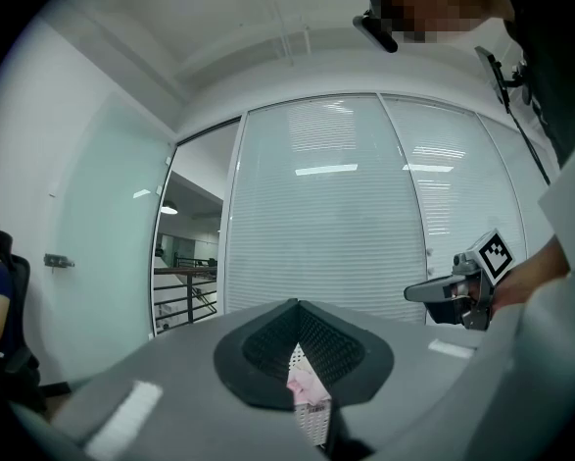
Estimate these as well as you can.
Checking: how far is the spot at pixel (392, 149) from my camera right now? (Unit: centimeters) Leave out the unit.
72.0

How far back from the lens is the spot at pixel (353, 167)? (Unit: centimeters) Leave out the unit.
76.8

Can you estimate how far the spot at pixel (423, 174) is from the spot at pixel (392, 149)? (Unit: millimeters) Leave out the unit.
242

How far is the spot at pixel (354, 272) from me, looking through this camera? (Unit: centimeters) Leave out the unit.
66.8

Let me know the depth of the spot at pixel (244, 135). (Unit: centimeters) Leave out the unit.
104.4

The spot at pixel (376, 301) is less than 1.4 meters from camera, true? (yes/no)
Yes

